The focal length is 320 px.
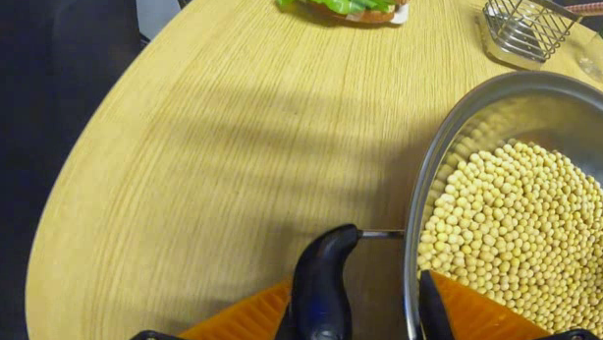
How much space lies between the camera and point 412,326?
0.304ft

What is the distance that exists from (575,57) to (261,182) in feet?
1.456

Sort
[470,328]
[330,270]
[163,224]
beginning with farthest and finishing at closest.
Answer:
1. [163,224]
2. [330,270]
3. [470,328]

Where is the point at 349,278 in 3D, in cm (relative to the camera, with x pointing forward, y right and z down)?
(16.5, 2.4, 6.9)

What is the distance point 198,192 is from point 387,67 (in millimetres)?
182

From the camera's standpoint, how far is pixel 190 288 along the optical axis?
0.515 feet

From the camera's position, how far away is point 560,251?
0.153 m

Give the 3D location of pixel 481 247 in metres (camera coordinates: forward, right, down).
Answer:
(0.161, 0.104, 0.056)

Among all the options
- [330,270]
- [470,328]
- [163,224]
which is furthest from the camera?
[163,224]

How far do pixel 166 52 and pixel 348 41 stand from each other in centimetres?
15.7

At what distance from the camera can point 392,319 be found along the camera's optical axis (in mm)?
154

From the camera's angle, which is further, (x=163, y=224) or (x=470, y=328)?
(x=163, y=224)

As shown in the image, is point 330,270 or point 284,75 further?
point 284,75

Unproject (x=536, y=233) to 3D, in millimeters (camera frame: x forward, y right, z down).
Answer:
(159, 148, 53)

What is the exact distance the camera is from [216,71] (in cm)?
22.2

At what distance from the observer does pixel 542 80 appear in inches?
5.71

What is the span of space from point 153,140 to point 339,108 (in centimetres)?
13.1

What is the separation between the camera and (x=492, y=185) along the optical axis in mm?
178

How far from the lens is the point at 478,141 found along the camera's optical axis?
17.7cm

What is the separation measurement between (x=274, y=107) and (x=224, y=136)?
41mm

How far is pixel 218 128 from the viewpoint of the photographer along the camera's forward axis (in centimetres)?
20.0

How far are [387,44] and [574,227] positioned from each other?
23.4 cm

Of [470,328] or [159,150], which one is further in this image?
[159,150]
